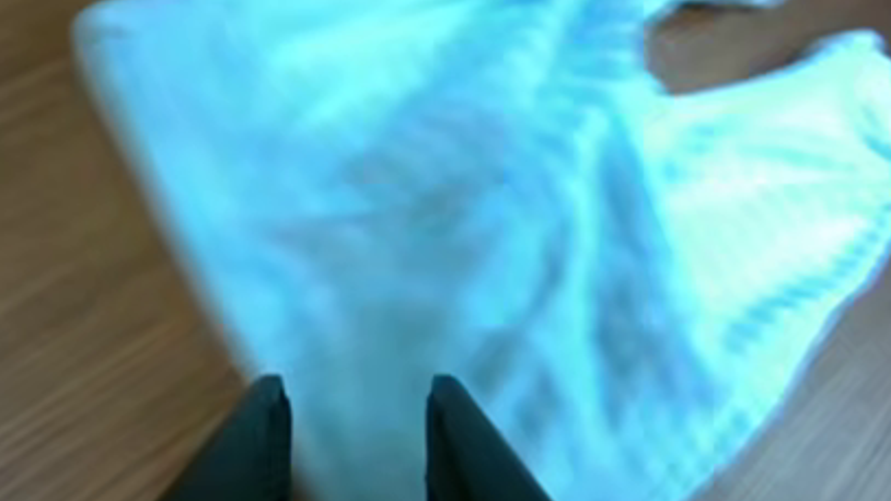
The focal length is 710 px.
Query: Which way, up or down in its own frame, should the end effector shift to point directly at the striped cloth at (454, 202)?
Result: Down.
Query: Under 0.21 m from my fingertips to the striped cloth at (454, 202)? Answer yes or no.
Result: Yes.
